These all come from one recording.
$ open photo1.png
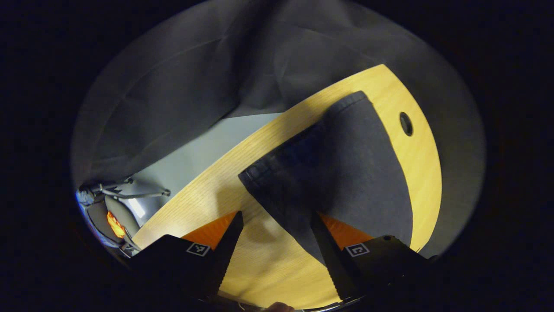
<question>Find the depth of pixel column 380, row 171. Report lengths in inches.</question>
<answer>Roughly 6.3 inches from the viewpoint.</answer>
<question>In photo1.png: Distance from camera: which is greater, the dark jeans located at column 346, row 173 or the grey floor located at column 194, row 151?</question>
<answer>The grey floor is the more distant one.</answer>
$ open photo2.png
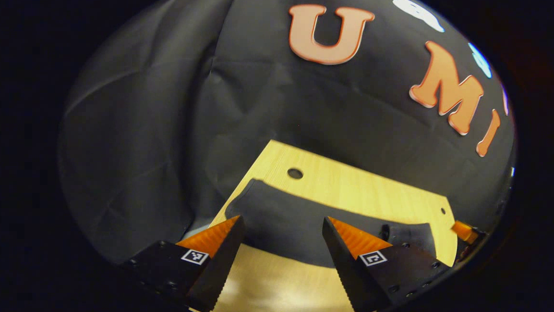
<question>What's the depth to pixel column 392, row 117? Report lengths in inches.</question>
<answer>The camera is 16.7 inches from pixel column 392, row 117.</answer>
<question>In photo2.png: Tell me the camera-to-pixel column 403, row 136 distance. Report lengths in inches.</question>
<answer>17.3 inches or so.</answer>
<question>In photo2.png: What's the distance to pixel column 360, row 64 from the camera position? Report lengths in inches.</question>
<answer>About 14.4 inches.</answer>
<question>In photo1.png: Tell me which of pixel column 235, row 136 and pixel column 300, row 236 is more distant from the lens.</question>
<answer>Pixel column 235, row 136 is the more distant one.</answer>
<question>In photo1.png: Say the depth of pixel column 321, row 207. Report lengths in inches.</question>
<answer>I'd estimate 6.0 inches.</answer>
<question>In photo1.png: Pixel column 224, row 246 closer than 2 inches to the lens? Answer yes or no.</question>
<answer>No</answer>
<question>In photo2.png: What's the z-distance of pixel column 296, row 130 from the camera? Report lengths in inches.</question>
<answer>24.6 inches, roughly.</answer>
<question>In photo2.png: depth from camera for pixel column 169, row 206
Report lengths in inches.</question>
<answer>About 19.5 inches from the camera.</answer>
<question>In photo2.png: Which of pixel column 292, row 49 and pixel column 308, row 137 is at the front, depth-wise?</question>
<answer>Going with pixel column 292, row 49.</answer>
